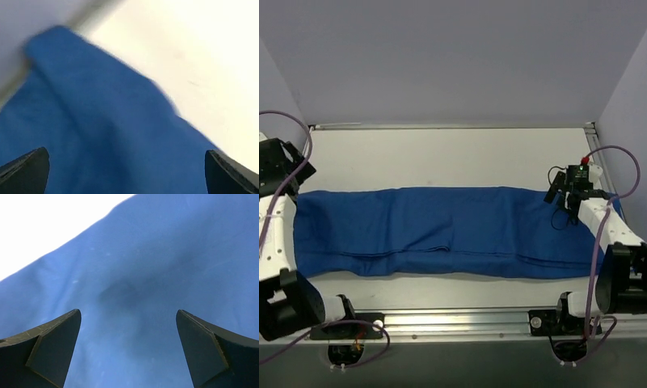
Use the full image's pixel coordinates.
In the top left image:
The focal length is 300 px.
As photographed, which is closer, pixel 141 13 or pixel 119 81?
pixel 119 81

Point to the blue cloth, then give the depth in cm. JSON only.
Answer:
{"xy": [94, 185], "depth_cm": 31.3}

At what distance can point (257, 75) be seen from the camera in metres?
0.391

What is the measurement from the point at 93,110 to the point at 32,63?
9.4 cm

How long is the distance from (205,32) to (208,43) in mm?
14

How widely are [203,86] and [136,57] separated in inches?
3.71

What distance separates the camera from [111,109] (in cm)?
31.8

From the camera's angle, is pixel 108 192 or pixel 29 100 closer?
pixel 108 192

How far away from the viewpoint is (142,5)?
38.0 centimetres

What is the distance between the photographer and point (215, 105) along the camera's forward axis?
0.377m

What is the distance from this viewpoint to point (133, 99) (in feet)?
1.076

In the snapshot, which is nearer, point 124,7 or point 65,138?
point 65,138

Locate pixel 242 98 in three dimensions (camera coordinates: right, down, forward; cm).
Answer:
(14.9, 0.2, 38.4)

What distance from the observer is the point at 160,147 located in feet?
1.060

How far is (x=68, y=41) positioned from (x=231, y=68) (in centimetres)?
20.9

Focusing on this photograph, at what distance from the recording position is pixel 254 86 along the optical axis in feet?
1.275

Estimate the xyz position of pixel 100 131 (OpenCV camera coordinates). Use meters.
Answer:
(-0.031, 0.037, 0.316)

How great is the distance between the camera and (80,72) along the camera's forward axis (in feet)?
1.048
